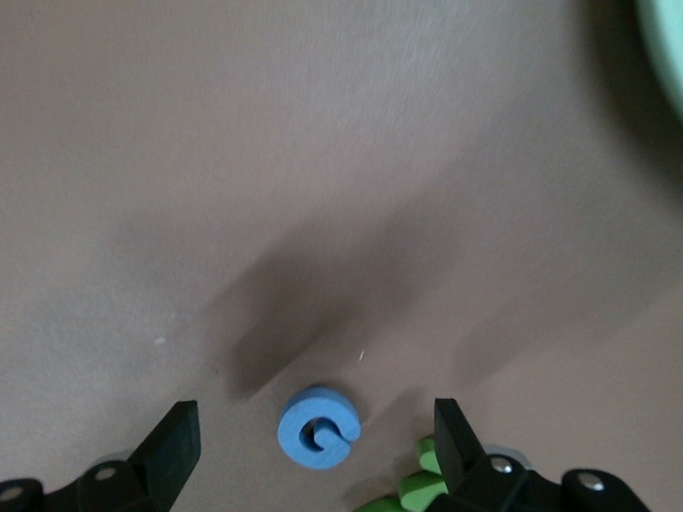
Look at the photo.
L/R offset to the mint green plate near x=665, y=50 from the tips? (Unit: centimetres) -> 10.6 cm to the right, roughly.
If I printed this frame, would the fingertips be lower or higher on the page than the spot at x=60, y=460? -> The fingertips are higher in the frame.
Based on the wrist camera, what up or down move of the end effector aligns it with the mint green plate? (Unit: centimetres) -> 12.5 cm up in the tool frame.
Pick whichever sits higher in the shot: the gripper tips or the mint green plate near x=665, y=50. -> In the shot, the mint green plate near x=665, y=50 appears higher than the gripper tips.
